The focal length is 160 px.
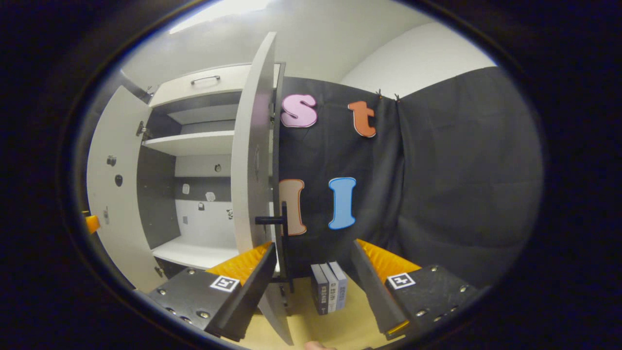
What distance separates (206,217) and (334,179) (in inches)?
25.38

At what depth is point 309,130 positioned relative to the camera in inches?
28.60

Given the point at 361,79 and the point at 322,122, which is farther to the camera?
the point at 361,79

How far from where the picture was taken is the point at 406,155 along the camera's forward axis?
2.444ft

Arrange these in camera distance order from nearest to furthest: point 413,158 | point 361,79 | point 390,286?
point 390,286 < point 413,158 < point 361,79

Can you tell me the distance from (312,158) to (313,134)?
134mm

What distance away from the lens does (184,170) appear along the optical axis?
0.541m

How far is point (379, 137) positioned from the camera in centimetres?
76.8

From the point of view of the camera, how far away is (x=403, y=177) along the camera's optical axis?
0.767m

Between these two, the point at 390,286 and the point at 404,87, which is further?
the point at 404,87

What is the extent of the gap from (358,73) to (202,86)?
152.1 cm

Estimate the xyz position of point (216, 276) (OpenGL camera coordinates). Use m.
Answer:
(-0.061, -0.071, -0.066)

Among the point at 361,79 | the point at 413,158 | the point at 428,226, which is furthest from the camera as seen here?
the point at 361,79

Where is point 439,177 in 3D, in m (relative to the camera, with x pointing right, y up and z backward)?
(0.604, 0.008, -0.558)

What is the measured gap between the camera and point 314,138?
0.733 metres

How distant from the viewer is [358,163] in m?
0.766

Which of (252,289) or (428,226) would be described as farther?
(428,226)

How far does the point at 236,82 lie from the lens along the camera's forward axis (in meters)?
0.350

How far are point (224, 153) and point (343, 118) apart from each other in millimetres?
612

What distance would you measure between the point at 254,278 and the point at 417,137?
0.910 m

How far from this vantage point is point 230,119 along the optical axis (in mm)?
573

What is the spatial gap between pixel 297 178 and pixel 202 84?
0.605 metres

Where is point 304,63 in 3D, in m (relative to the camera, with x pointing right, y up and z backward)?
(-0.077, 1.426, -1.260)
